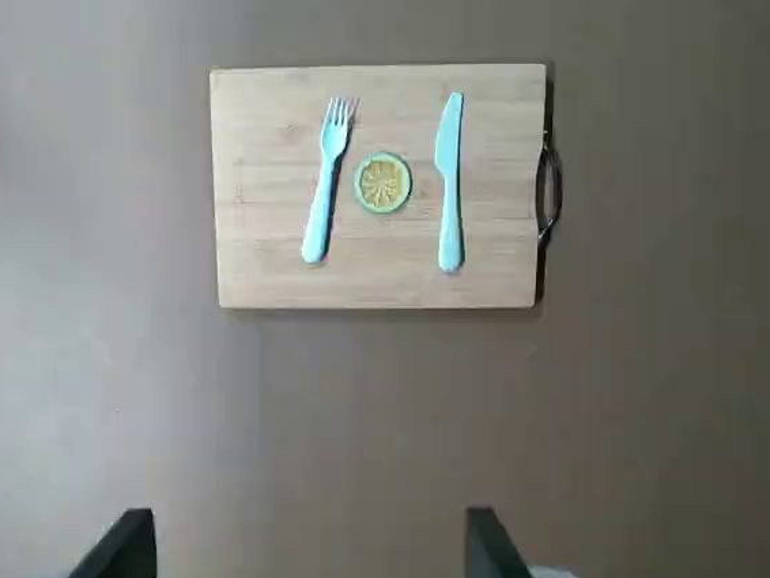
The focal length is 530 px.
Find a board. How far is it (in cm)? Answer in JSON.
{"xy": [382, 279], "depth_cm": 55.1}
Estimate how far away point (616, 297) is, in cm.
55.1
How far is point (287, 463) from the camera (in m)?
0.601
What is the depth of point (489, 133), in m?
0.521
